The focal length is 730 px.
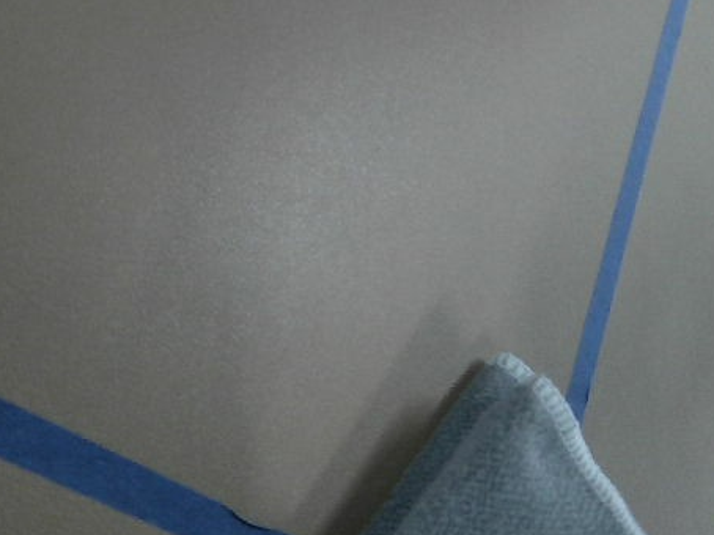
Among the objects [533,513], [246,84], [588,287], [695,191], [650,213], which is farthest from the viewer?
[695,191]

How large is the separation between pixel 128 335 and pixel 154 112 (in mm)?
51

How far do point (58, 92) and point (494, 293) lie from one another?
134mm

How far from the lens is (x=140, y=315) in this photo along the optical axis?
0.157m

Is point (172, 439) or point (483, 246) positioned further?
point (483, 246)

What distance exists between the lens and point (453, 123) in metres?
0.222

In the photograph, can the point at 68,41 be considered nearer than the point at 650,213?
Yes

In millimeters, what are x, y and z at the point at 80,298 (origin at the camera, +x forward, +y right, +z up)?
(150, -58, -6)

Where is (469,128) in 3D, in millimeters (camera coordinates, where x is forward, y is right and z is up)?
(226, 34, 42)

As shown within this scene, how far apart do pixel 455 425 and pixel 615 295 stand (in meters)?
0.089

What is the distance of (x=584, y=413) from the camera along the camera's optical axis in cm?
24.1

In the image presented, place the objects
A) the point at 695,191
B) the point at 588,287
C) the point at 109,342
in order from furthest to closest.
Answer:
the point at 695,191 > the point at 588,287 > the point at 109,342

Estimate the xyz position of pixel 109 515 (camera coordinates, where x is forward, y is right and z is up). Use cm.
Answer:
(14.7, -5.1, -5.2)

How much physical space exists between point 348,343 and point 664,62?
18.9 centimetres

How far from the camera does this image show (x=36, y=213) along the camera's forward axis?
147mm

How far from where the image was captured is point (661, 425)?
0.265 meters

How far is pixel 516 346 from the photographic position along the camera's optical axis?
0.742 ft

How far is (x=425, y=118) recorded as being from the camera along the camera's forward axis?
0.708 ft

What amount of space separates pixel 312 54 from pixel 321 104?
0.014 metres

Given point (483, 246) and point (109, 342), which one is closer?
point (109, 342)

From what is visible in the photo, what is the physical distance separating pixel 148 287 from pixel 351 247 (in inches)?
2.26

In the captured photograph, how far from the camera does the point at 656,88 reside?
0.288m

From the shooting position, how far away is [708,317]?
291mm
